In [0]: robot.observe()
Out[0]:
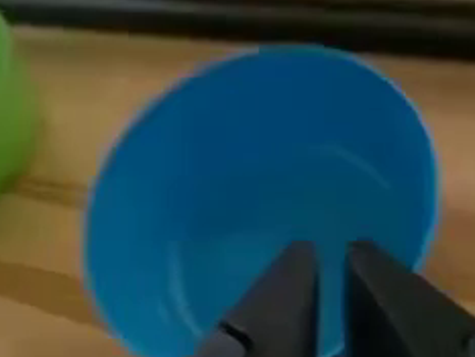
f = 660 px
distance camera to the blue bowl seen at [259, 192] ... 25.6 cm
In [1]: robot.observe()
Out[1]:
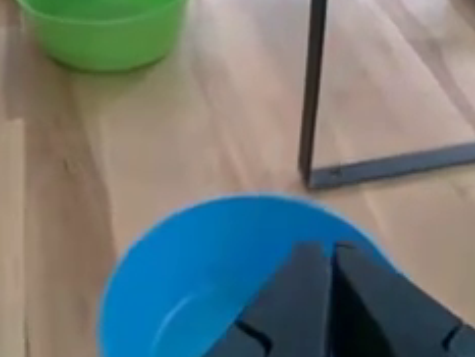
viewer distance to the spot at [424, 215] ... 35.7 cm
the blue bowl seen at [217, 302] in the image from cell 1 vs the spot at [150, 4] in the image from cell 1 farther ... the spot at [150, 4] in the image from cell 1
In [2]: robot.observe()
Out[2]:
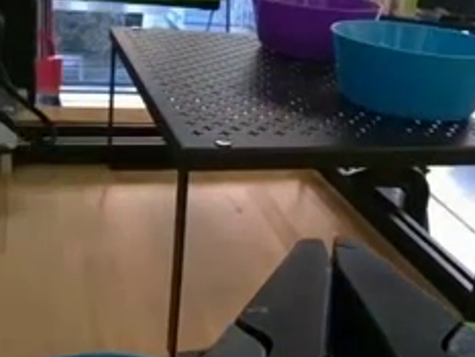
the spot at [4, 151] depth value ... 62.7 cm
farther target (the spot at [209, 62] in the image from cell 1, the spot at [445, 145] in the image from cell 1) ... the spot at [209, 62] in the image from cell 1
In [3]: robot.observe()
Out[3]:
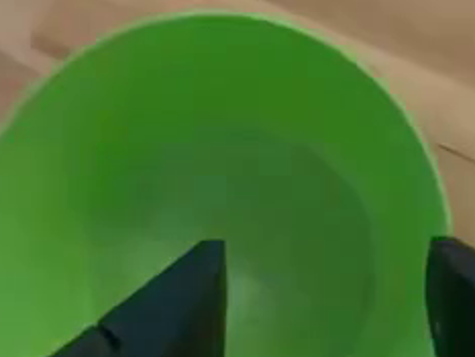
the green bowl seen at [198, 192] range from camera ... 20.5 cm
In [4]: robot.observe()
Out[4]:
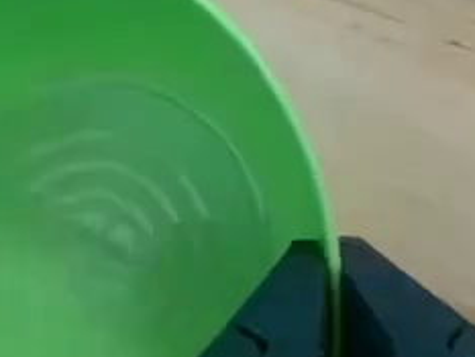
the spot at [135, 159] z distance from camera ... 13.9 cm
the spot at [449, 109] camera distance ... 13.7 cm
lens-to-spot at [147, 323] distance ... 14.0 cm
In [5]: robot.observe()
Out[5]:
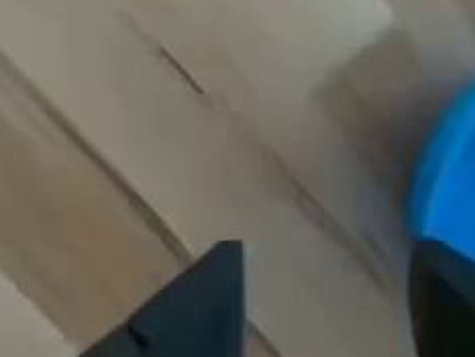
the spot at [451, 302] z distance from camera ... 8.2 cm
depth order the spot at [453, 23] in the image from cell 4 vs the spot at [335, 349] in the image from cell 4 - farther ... the spot at [453, 23] in the image from cell 4
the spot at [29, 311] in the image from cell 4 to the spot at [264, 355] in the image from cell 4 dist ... 9.1 cm
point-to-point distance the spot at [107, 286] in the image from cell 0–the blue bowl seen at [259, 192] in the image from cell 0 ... 7.0 cm
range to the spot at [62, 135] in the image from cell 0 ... 32.1 cm
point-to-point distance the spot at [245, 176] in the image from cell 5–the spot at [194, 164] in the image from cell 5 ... 1.5 cm
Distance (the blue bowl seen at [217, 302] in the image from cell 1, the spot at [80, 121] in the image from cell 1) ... 16.2 cm
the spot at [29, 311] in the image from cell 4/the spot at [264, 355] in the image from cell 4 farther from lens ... the spot at [29, 311] in the image from cell 4
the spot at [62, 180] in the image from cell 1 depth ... 37.3 cm
